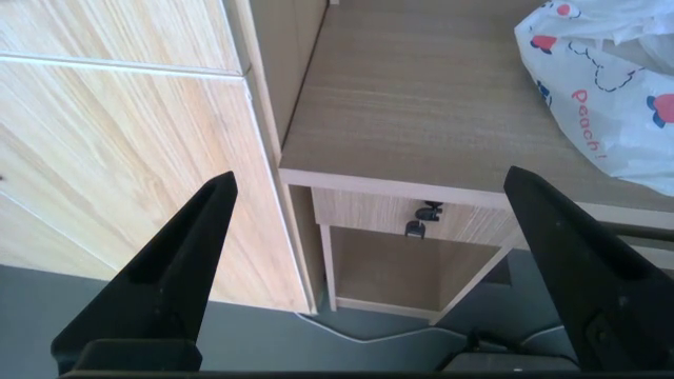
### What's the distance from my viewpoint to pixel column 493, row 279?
Looks like 105.1 centimeters.

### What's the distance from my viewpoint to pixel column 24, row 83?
Looks like 32.1 centimeters.

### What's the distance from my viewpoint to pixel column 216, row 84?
Looks like 29.6 centimeters.

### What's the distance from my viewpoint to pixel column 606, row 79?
Looks like 33.5 centimeters.

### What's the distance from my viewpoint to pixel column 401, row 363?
Looks like 92.0 centimeters.

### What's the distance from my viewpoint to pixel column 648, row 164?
Looks like 33.4 centimeters.

